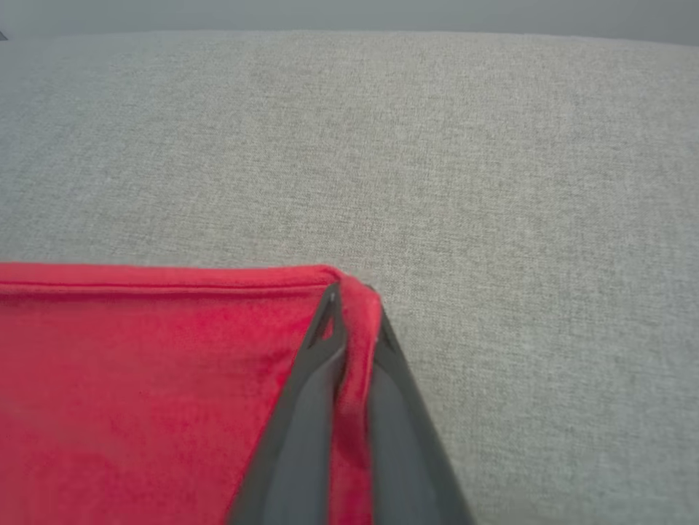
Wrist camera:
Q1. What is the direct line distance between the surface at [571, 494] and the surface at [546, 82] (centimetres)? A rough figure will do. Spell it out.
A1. Twenty-one centimetres

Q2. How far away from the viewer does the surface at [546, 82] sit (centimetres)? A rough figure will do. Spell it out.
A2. Twenty-one centimetres

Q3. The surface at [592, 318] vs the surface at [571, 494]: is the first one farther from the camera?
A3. Yes

